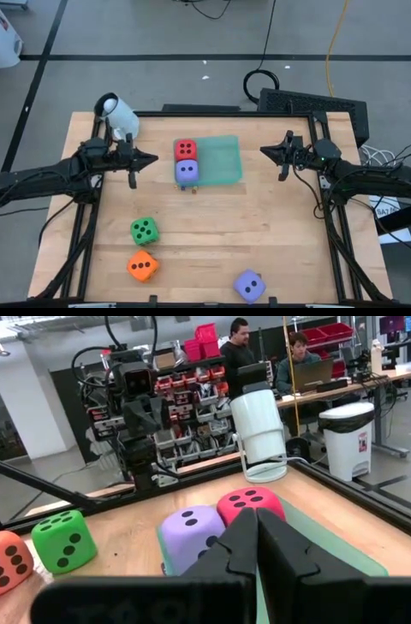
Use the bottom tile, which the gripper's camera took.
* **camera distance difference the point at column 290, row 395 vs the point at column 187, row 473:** 1.6 m
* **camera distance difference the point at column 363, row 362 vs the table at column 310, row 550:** 2.5 m
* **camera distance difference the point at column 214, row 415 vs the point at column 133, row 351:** 1.7 m
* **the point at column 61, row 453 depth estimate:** 5.5 m
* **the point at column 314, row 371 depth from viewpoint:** 2.3 m
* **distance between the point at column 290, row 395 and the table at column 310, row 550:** 2.5 m
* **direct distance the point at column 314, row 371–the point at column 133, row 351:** 2.2 m
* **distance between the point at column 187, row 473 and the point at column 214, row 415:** 1.5 m
